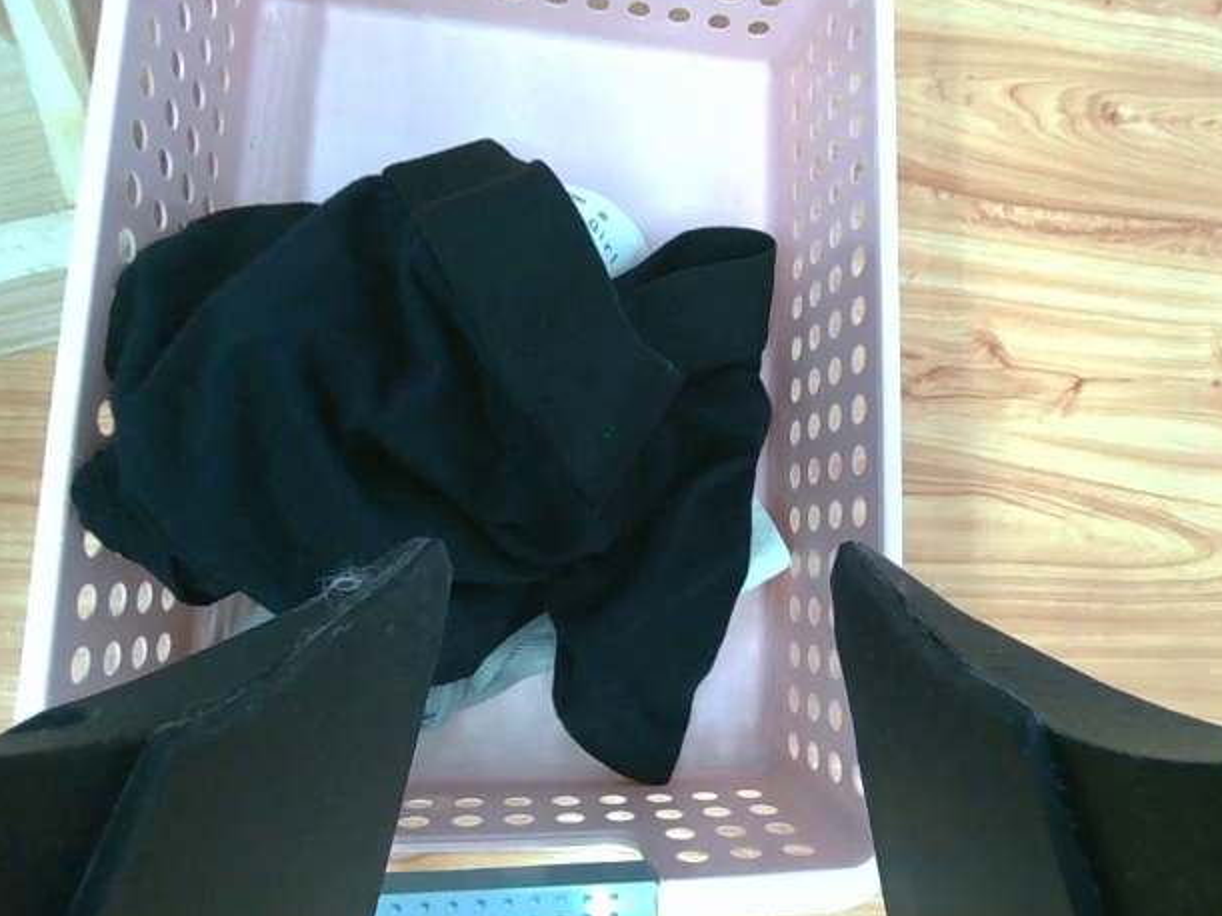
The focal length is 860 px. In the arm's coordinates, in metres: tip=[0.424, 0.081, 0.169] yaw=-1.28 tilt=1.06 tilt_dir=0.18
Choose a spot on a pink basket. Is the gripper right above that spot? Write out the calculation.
Pink basket: at (697, 91)
Going straight down, the gripper lands at: (584, 581)
Error right in the picture ~ 0.041 m
Error up in the picture ~ 0.186 m
Picture right, in the arm's axes = (cos(yaw), sin(yaw)) = (cos(-1.28), sin(-1.28)) = (0.287, -0.958)
Picture up, in the arm's axes = (-sin(yaw), cos(yaw)) = (0.958, 0.287)
Move = error right * picture right + error up * picture up = 0.041 * (0.287, -0.958) + 0.186 * (0.958, 0.287) = (0.190, 0.014) m
Target = tip + move = (0.424, 0.081) + (0.190, 0.014) = (0.614, 0.095) m
Length of the move = sqrt(0.190**2 + 0.014**2) = 0.191 m
Lined up (within 0.02 m)? 0.191 >= 0.02, so no
